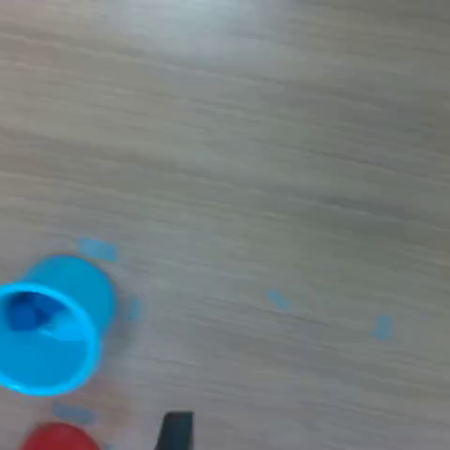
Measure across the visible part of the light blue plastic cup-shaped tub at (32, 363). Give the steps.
Actual size ≈ 9.5 cm
Opposite edges: (18, 280), (80, 384)
Apparent size = √((80 − 18)² + (384 − 280)²) = 121 px
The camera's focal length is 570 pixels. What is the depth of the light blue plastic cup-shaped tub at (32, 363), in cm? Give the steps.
Depth = focal length × actual size ÷ apparent size = 570 × 9.5 ÷ 121 = 44.8 cm
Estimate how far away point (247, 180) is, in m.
0.453
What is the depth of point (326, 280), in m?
0.480
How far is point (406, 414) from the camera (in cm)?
52.4
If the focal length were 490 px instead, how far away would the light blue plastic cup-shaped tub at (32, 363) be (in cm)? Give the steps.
Depth = focal length × actual size ÷ apparent size = 490 × 9.5 ÷ 121 = 38.5 cm
